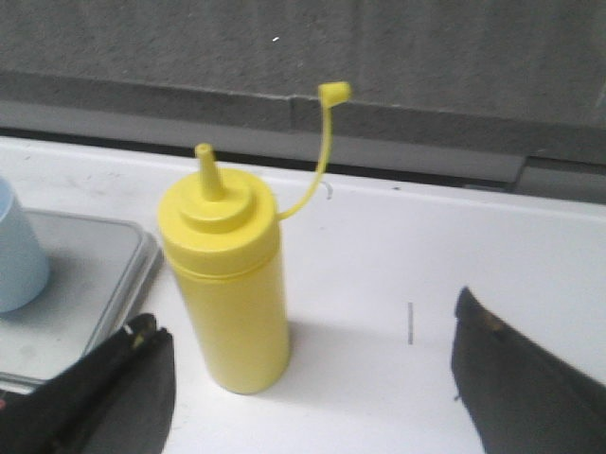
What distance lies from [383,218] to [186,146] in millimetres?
223

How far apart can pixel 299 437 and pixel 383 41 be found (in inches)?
15.57

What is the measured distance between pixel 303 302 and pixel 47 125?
353 millimetres

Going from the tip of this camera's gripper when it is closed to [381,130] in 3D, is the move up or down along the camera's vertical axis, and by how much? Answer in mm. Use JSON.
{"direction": "up", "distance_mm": 112}

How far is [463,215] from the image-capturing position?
454 millimetres

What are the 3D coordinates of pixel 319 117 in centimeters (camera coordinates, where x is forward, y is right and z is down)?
(43.8, 1.8, -9.3)

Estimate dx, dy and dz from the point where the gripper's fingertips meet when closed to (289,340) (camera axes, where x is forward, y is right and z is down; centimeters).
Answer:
(24.6, -1.2, 6.5)

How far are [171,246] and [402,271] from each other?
0.242 metres

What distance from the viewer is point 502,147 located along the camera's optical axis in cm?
42.7

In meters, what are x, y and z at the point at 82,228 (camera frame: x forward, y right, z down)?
(0.392, -0.182, 0.010)

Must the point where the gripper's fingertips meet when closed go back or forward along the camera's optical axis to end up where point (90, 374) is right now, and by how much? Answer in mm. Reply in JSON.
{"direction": "back", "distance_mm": 33}

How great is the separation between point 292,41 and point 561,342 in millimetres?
381

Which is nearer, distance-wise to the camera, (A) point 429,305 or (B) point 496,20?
(A) point 429,305

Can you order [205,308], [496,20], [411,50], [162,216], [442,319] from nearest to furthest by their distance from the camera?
[162,216], [205,308], [442,319], [411,50], [496,20]

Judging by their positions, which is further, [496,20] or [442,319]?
[496,20]

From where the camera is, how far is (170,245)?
0.734ft

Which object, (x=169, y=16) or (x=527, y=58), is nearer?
(x=527, y=58)

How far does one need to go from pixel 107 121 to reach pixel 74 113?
0.035 meters

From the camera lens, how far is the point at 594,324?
37.4 cm

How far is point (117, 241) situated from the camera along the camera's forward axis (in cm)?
38.4

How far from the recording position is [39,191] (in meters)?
0.473

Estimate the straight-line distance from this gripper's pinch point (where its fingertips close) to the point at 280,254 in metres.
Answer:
0.137

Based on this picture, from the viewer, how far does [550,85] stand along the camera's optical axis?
44.2cm

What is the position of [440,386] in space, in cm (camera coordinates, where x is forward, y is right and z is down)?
(33.9, 10.1, 12.3)

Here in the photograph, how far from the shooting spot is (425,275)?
40.6 centimetres

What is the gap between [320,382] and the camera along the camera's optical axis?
1.114 feet

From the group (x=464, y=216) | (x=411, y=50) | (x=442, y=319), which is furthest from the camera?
(x=411, y=50)
